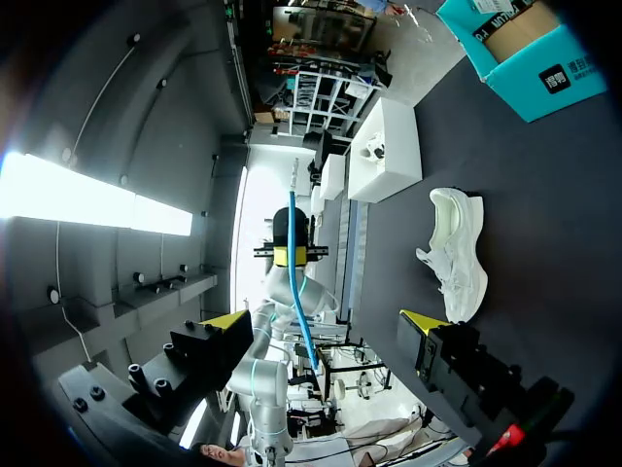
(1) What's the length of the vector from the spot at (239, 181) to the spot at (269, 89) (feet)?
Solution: 8.3
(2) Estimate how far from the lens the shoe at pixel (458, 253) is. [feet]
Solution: 1.1
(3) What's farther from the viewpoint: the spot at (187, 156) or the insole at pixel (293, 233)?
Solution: spot at (187, 156)
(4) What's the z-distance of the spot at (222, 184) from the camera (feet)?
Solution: 15.0
